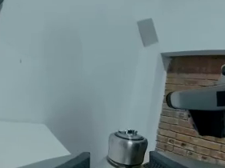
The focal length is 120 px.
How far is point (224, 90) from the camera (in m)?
0.111
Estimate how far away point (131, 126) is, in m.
0.962
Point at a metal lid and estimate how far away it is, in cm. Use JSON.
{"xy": [127, 147], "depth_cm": 13.8}
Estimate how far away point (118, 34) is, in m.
0.788
